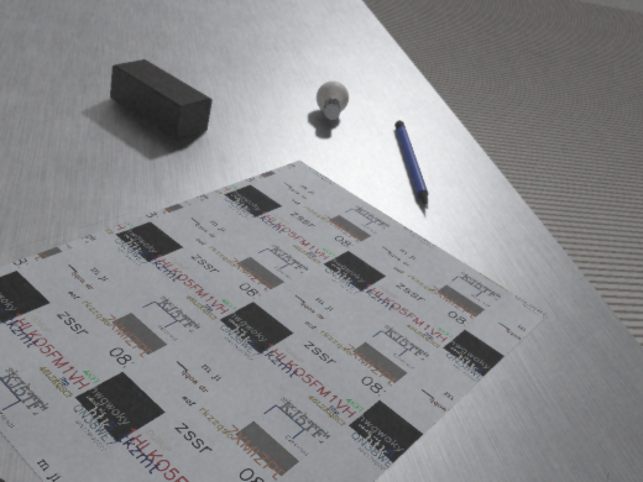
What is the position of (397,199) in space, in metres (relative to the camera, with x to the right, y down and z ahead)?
(0.056, -0.030, 0.524)

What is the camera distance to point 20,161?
0.445 meters

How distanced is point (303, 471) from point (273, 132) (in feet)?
1.051

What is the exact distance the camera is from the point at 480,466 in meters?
0.334

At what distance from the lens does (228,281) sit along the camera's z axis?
1.307ft

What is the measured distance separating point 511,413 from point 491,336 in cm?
5.8

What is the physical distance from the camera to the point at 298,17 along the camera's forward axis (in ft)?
2.697

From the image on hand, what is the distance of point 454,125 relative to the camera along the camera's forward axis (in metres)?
0.667

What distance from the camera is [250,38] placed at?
0.727 meters

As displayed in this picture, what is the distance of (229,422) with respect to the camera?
0.317 metres

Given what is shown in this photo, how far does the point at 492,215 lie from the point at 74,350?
33.0 centimetres

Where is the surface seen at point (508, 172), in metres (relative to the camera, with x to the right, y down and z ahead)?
(0.666, -0.245, 2.566)

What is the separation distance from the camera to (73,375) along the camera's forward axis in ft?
1.038
